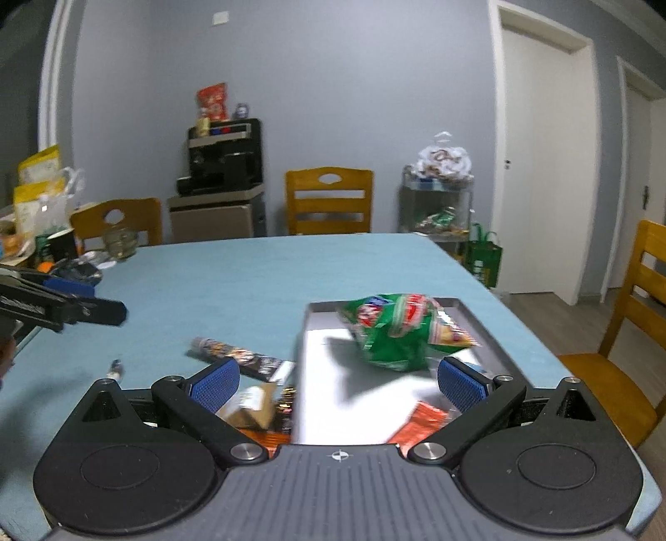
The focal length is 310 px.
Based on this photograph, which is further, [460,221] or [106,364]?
[460,221]

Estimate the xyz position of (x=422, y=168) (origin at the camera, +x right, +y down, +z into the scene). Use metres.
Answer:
(0.388, -0.560, 1.363)

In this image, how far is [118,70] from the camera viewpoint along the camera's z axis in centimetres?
96.2

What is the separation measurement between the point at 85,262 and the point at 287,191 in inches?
41.01

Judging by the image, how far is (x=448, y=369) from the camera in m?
0.114

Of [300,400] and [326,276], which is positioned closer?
[300,400]

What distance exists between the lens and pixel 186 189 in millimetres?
1309

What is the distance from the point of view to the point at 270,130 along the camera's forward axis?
4.738ft

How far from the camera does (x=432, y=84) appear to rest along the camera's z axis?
134.9cm

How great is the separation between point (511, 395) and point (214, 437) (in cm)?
7.9

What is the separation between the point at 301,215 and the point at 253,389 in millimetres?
1414

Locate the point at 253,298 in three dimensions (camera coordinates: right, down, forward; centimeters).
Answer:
(-13.5, 1.8, 46.6)

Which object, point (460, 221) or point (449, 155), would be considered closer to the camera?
point (449, 155)

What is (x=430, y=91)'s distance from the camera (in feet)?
4.482

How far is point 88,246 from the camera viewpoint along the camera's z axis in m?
0.864

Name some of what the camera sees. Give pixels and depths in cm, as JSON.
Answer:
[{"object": "tray", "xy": [475, 326], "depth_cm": 32.2}]

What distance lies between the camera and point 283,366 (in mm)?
308

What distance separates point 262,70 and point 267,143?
1.383ft
